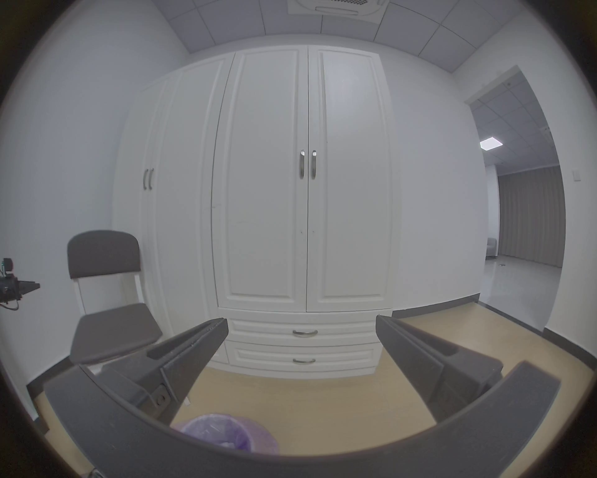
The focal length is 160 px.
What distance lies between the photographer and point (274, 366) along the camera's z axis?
0.685 meters

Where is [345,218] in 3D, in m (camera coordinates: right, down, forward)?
(0.184, -0.082, 0.611)

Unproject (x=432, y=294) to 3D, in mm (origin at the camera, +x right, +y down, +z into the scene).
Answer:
(1265, 521, 1197)

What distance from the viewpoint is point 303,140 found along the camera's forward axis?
0.583m

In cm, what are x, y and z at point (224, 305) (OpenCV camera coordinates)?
(-33.4, 29.7, 65.7)

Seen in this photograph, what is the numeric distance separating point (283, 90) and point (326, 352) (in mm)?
1225

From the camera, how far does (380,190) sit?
0.595m

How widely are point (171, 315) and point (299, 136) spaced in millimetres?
1078

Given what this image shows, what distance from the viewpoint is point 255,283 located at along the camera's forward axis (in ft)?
2.114

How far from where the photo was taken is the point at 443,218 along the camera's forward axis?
3.719 feet

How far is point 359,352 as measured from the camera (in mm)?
665

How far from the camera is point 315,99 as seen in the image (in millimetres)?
561

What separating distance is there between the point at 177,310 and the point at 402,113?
2185 millimetres

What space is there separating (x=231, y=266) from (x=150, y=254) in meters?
0.486

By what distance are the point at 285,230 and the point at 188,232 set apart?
1.442 feet

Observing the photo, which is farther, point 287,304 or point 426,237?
point 426,237

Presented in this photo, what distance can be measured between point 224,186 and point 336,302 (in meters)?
0.670

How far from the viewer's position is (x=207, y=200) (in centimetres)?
61.4

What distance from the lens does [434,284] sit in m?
1.188

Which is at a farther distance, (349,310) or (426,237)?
(426,237)

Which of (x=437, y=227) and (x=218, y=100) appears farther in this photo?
(x=437, y=227)
